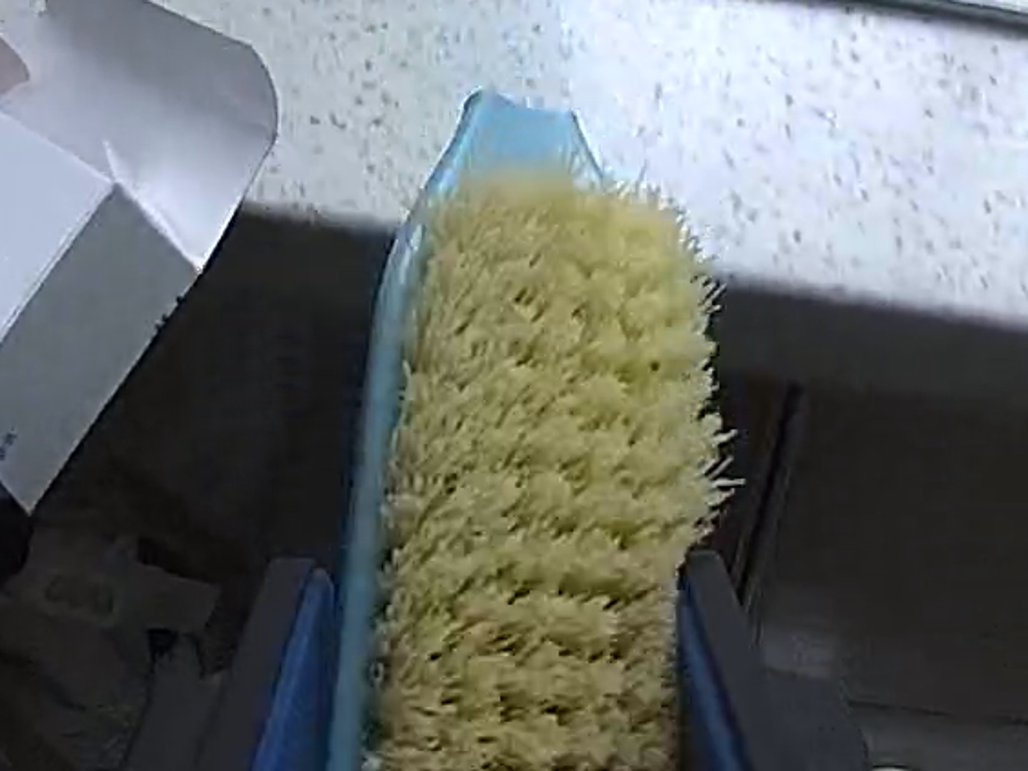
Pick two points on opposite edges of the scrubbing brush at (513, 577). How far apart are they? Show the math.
True size ≈ 3.4 cm
Edges: (347, 560), (674, 594)
Size in pixels = √((674 - 347)² + (594 - 560)²) = 329 px
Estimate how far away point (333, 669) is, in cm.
10.9
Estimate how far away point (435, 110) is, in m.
0.28
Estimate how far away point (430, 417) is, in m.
0.11
